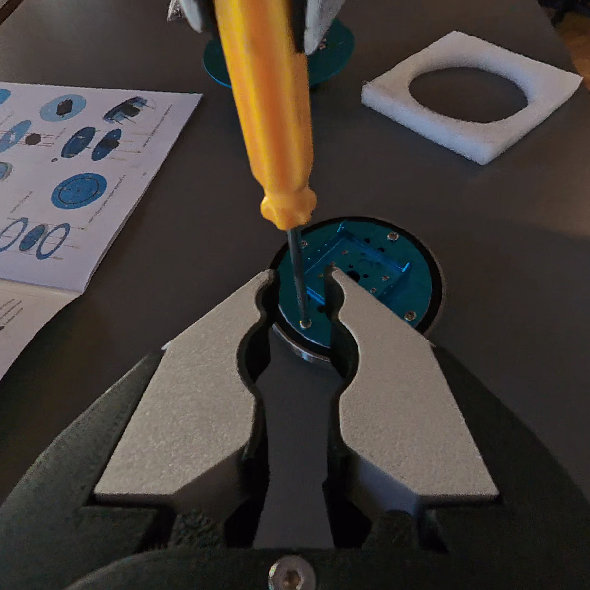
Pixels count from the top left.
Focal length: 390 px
When you look at this photo, can you tell me which of the two, point [201, 124] or point [208, 187], is positioned farther away from the camera that took it?
=> point [201, 124]
quick check: point [50, 217] or point [250, 446] closer to cam?
=> point [250, 446]
Distance, point [51, 273] to point [250, 446]? Use centimetres. Round it. Digits only.
=> 23
Of the two, point [359, 51] and point [51, 273], which is closest to the camera?
=> point [51, 273]
Point [359, 51] to point [208, 187], how far? Use centimetres. Round it. Digits only.
=> 21
For this image, is point [493, 219] less than 33 centimetres away from the camera? Reply YES or NO.
=> YES
